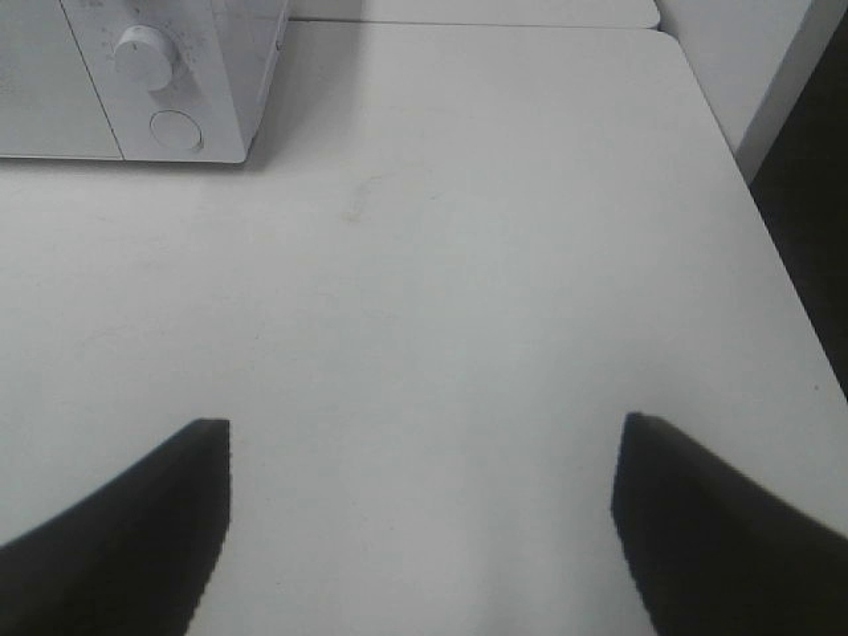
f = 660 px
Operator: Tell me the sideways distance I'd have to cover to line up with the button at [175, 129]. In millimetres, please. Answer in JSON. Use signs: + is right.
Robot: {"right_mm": -173}
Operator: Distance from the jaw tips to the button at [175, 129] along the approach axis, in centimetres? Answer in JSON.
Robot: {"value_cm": 39.7}
